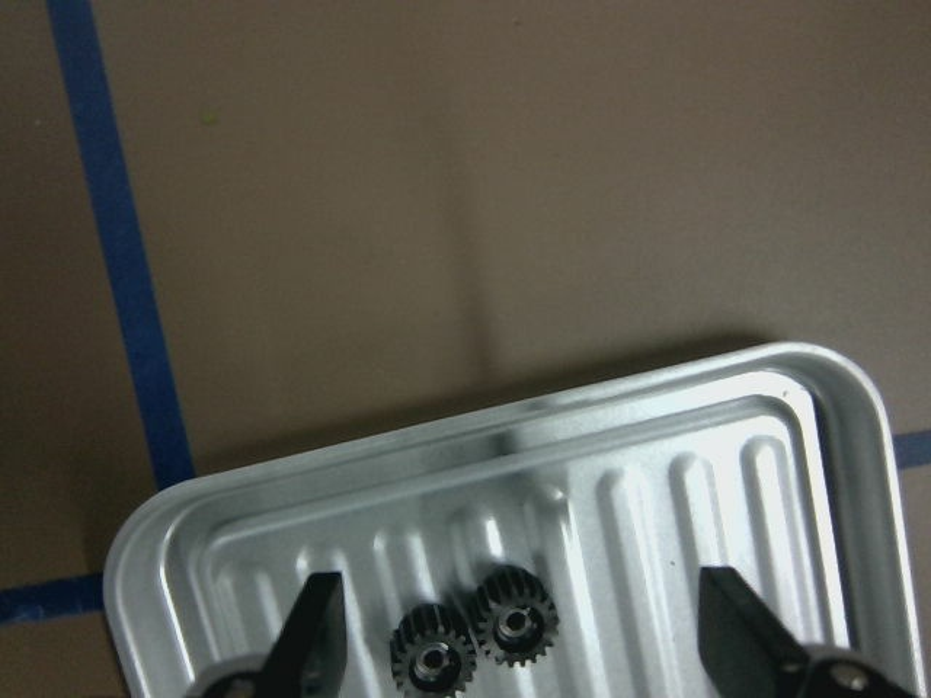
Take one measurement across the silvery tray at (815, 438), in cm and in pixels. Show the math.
Physical span ~ 19.7 cm
Opposite edges: (118, 536), (900, 516)
Span in the image = sqrt((900 - 118)**2 + (536 - 516)**2) = 782 px
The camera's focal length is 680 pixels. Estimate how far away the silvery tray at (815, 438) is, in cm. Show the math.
Distance = focal length * physical span / span in the image = 680 * 19.7 / 782 = 17.1 cm
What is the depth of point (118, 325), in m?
0.168
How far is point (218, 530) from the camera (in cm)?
17.2
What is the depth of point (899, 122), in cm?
18.0
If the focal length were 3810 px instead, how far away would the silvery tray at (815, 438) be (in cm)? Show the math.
Distance = focal length * physical span / span in the image = 3810 * 19.7 / 782 = 96.0 cm
